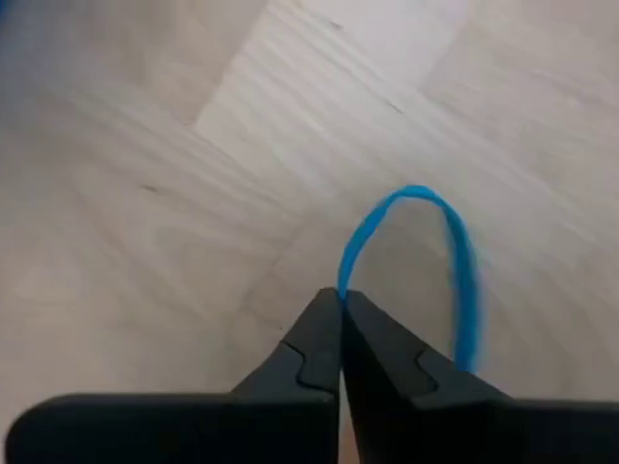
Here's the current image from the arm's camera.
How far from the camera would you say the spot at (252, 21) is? about 12.3 centimetres
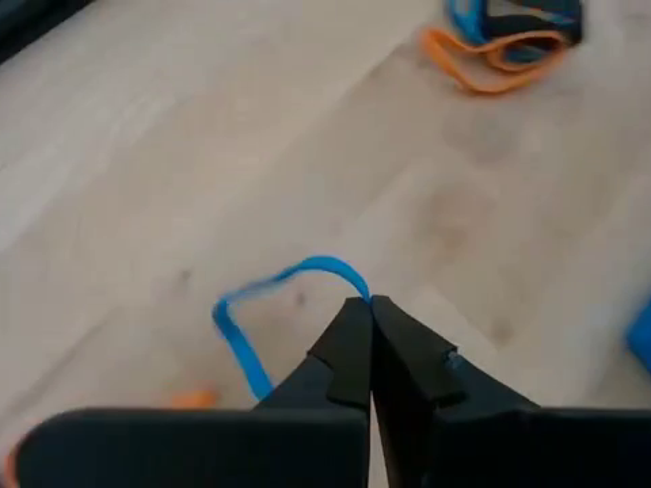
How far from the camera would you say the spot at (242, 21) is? about 21.8 centimetres
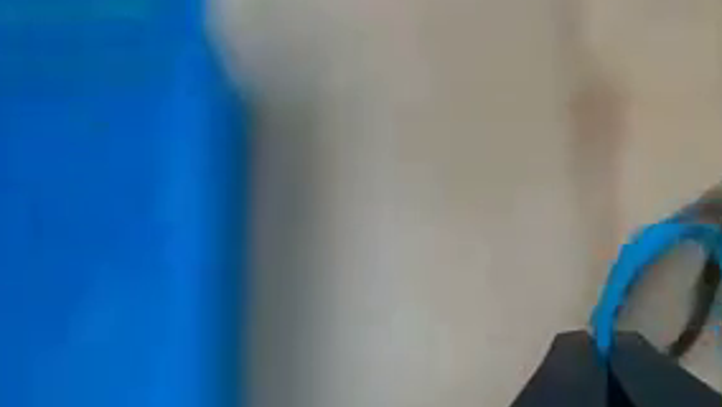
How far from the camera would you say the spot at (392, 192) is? about 23.7 centimetres
